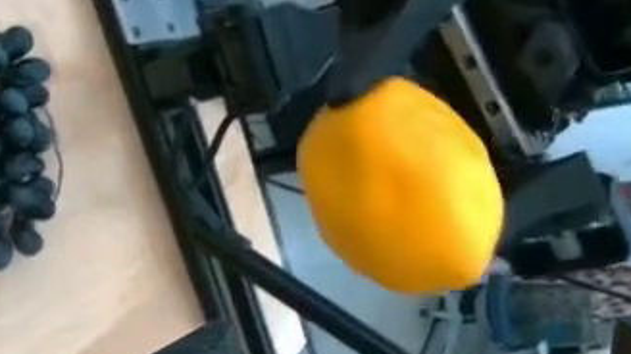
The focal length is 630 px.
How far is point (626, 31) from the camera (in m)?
0.222
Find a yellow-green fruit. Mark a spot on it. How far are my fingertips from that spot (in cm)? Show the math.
Where the fingertips would meet: pixel (420, 352), depth: about 11.0 cm
Yellow-green fruit: pixel (393, 158), depth: about 16.4 cm
Forward = object depth - fingertip depth = 16.4 - 11.0 = 5.4 cm
Right of the fingertips: about -0.2 cm
Down from the fingertips: about -4.1 cm
Distance = sqrt(forward^2 + right^2 + down^2) = sqrt(5.4^2 + (-0.2)^2 + (-4.1)^2) = 6.8 cm
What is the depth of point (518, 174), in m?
0.240
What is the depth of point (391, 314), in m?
3.897
